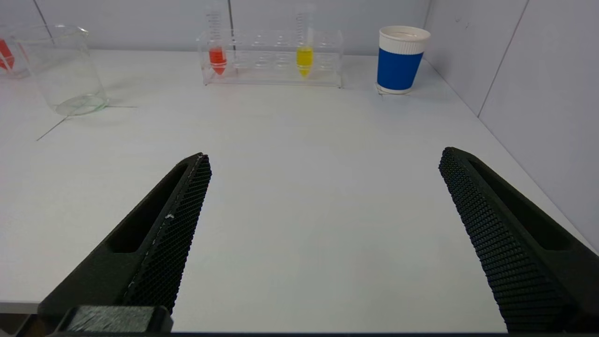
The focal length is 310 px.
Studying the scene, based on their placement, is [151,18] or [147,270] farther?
[151,18]

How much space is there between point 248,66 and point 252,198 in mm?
360

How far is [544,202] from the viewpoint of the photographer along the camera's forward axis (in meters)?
0.313

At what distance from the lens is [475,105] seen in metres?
0.461

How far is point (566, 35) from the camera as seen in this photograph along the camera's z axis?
0.993 ft

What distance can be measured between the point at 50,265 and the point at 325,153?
0.282m

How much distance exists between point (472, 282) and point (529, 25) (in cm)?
31.1

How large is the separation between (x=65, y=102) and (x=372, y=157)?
1.394 feet

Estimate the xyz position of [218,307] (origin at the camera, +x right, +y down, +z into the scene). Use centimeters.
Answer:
(-6.0, 9.7, 21.9)

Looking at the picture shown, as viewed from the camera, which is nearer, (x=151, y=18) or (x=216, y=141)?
(x=216, y=141)

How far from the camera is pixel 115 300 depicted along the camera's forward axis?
0.214ft

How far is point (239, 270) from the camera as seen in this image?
0.798ft

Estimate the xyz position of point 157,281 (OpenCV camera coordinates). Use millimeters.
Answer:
(-37, 28, 78)

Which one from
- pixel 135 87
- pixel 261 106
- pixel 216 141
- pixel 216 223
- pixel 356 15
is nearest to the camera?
pixel 216 223

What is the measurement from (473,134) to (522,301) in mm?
390

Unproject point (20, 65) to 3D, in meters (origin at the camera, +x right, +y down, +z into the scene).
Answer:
(-0.502, -0.190, 0.540)

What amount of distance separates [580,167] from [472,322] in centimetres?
19.5

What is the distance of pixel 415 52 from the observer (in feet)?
1.491

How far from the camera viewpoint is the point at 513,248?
3.17 inches

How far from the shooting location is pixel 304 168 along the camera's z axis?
0.347 metres

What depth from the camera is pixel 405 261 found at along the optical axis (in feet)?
0.827

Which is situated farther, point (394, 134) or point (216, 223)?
point (394, 134)

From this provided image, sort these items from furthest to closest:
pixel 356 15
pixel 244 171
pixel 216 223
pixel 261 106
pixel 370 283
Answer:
1. pixel 356 15
2. pixel 261 106
3. pixel 244 171
4. pixel 216 223
5. pixel 370 283
